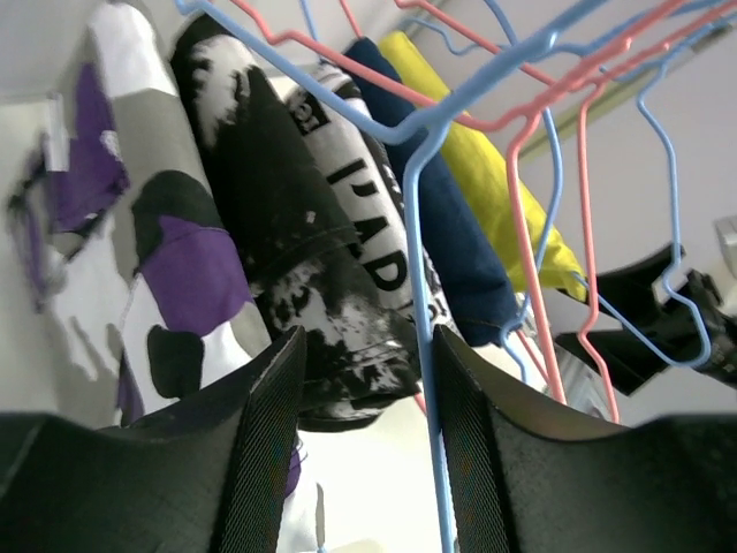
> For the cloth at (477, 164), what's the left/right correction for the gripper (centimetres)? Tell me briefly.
Close to 10.2 cm to the right.
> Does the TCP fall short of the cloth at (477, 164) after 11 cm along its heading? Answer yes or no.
Yes.
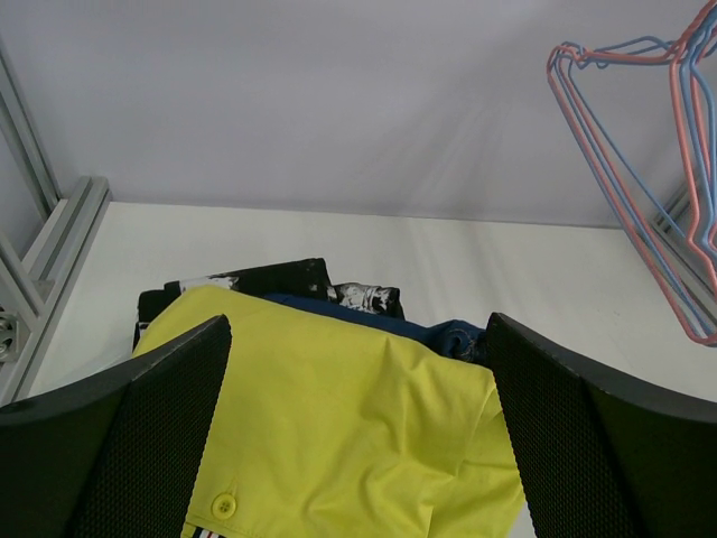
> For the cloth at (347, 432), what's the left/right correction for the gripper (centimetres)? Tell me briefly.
Close to 0.8 cm to the left.
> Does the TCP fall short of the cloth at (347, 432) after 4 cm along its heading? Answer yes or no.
No.
